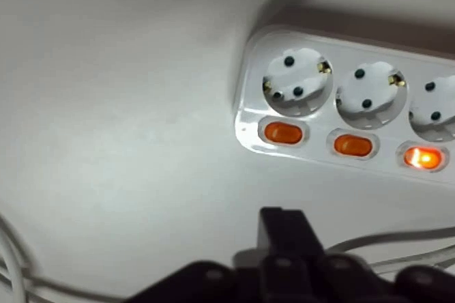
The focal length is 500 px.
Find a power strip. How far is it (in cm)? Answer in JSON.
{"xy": [357, 104], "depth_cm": 30.1}
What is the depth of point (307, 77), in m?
0.30
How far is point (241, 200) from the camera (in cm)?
36.1
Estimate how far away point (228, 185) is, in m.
0.36
